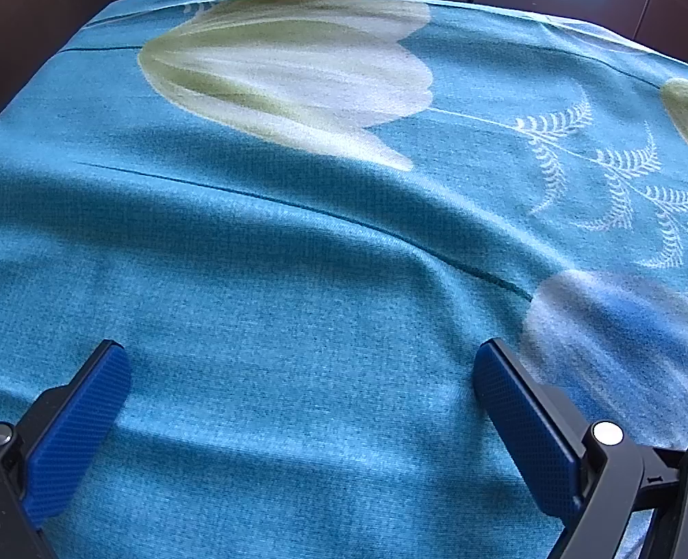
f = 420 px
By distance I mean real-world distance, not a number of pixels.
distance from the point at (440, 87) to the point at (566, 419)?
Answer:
6.2 inches.
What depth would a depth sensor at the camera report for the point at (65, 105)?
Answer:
6.4 inches.
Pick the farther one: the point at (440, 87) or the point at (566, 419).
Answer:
The point at (440, 87).
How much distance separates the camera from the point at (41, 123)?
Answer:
6.0 inches.
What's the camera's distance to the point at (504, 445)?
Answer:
4.2 inches.
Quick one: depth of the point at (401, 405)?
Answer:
4.4 inches.
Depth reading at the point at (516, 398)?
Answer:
3.6 inches.
